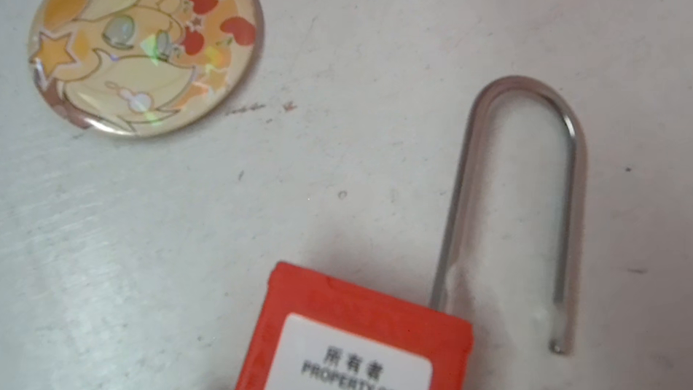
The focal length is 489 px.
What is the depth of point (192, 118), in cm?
12.0
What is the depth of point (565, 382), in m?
0.10
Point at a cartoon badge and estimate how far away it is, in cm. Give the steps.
Location: (146, 36)
Edge pixels: (29, 64), (257, 13)
Size in pixels = sqrt((257 - 29)**2 + (64 - 13)**2) = 234 px
True size ~ 5.9 cm
Depth = focal length * true size / size in pixels = 489 * 5.9 / 234 = 12.3 cm
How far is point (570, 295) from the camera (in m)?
0.11
